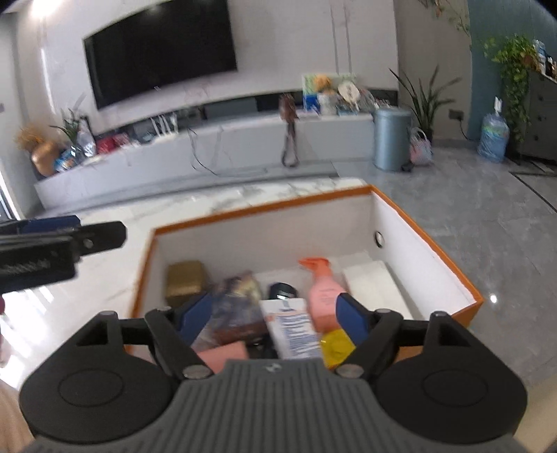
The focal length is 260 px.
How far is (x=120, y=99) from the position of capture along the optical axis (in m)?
1.602

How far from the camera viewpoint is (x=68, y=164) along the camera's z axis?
177.6 centimetres

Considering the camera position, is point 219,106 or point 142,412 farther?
point 219,106

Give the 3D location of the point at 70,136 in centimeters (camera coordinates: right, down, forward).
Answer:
(-184.8, -88.4, 168.9)

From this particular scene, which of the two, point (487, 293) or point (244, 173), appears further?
point (244, 173)

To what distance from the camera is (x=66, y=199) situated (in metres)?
1.932

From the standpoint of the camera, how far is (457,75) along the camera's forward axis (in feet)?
4.926

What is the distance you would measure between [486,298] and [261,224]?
3.070 ft

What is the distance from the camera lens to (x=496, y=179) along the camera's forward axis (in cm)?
139.3

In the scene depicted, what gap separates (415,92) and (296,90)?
919 mm

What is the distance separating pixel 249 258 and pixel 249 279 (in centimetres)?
5.6

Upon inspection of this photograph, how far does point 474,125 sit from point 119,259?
8.966 ft

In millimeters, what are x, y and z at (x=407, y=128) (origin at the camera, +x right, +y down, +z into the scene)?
(837, -669, 1401)

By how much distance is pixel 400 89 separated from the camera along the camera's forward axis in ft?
5.422

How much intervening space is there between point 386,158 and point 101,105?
2.238m

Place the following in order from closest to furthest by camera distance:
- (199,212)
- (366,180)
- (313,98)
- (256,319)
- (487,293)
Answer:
1. (256,319)
2. (199,212)
3. (487,293)
4. (366,180)
5. (313,98)

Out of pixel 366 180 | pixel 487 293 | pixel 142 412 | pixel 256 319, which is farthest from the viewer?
pixel 366 180

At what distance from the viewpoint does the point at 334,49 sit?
4.952 ft

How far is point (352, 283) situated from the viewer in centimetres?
31.2

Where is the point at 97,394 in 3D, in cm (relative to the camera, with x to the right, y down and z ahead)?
(-4.0, 3.6, 4.0)

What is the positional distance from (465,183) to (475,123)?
94.9 centimetres

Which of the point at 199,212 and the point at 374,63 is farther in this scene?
the point at 374,63

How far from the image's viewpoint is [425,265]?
23.1 cm
